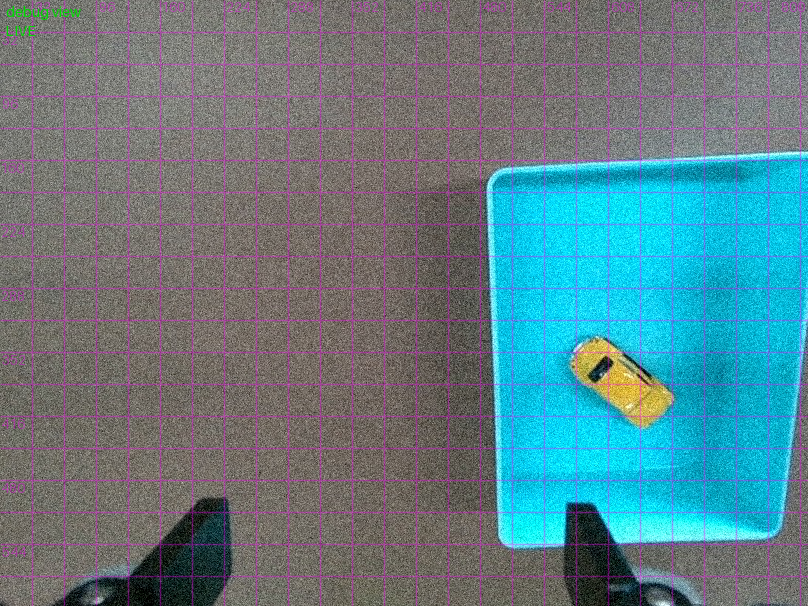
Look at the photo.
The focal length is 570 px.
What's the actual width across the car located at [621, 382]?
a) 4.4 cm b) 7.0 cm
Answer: a) 4.4 cm
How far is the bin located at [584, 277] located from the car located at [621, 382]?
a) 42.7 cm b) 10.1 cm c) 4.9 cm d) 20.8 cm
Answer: b) 10.1 cm
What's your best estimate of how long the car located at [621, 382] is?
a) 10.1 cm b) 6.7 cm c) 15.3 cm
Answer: a) 10.1 cm
